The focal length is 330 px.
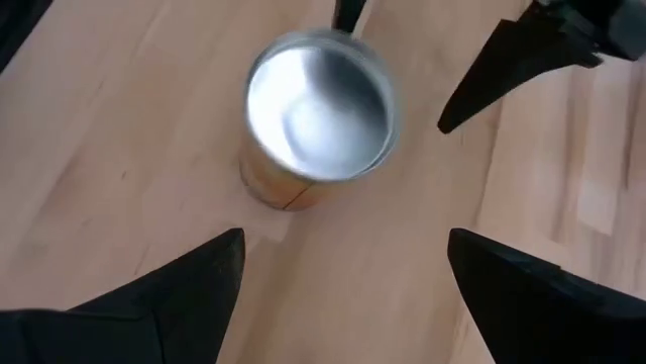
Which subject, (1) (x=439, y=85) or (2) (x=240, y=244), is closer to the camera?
(2) (x=240, y=244)

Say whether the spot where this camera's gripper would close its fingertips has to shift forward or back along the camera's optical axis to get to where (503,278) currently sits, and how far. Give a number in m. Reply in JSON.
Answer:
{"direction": "back", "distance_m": 0.029}

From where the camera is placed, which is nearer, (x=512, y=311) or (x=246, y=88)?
(x=512, y=311)

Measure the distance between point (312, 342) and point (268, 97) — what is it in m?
0.160

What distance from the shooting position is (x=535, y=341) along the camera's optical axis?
0.231ft

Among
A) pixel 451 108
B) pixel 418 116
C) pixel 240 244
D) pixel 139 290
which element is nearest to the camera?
pixel 139 290

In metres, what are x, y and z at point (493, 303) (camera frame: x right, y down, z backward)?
(0.045, 0.031, -0.084)

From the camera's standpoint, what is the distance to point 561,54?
0.166 meters

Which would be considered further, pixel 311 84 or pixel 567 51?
pixel 567 51

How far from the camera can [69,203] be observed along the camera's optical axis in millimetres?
193

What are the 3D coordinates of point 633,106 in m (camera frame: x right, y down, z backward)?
(0.320, -0.079, -0.330)

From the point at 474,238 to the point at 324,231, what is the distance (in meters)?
0.141

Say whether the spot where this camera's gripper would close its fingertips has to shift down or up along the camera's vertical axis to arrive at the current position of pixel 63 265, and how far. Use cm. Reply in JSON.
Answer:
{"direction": "down", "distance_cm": 2.8}

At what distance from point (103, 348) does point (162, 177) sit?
0.180m

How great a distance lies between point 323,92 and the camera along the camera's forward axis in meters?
0.142

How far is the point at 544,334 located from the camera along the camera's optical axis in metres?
0.068

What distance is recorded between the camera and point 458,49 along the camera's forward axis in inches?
11.39

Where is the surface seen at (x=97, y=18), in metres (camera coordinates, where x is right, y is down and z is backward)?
(-0.150, -0.111, -0.218)

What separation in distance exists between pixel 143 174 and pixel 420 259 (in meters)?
0.200

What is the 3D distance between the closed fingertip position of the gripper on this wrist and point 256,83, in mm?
75

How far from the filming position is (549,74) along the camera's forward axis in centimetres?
31.1

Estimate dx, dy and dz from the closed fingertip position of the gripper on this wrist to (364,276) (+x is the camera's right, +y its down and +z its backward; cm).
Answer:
(2.1, 4.6, -12.0)

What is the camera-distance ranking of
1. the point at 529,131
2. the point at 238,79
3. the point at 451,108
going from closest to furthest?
1. the point at 451,108
2. the point at 238,79
3. the point at 529,131

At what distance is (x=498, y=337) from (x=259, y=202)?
165 millimetres

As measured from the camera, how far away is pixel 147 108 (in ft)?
0.704

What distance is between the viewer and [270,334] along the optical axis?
8.15 inches

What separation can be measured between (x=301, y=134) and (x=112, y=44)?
17.0 centimetres
